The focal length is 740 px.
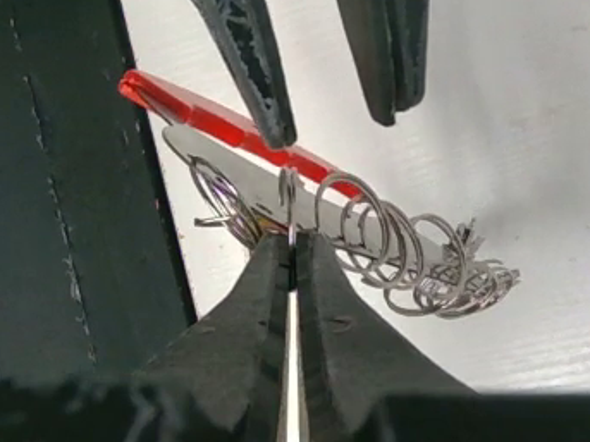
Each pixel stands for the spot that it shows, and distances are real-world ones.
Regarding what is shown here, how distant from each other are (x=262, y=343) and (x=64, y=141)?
372 millimetres

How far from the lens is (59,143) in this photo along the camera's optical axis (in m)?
0.435

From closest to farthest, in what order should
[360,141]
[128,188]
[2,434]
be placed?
1. [2,434]
2. [360,141]
3. [128,188]

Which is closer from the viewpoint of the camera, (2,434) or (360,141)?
(2,434)

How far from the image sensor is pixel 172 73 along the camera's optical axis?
41.0cm

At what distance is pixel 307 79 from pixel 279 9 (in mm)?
41

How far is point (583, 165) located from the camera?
0.351m

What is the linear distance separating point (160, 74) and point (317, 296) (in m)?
0.328

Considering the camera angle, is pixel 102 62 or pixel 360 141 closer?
pixel 360 141

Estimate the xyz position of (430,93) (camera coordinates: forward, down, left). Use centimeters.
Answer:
(37.0, -6.4, -6.8)

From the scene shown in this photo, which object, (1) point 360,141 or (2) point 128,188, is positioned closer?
(1) point 360,141

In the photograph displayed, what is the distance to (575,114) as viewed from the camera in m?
0.350

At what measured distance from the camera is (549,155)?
355 mm

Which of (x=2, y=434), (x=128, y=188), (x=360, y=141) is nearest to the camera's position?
(x=2, y=434)

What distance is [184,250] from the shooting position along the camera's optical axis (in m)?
0.413

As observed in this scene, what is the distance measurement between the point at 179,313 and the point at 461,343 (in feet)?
0.502

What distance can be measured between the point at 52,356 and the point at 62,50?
0.590ft

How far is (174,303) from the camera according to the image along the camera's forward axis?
1.369 feet

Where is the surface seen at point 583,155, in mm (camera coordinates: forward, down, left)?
(350, -31, -138)

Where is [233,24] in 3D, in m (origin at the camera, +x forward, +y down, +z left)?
(0.107, -0.029, 0.009)

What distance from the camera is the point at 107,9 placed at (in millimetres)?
421

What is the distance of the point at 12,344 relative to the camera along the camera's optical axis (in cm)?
45.1

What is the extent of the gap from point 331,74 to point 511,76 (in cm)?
9.1
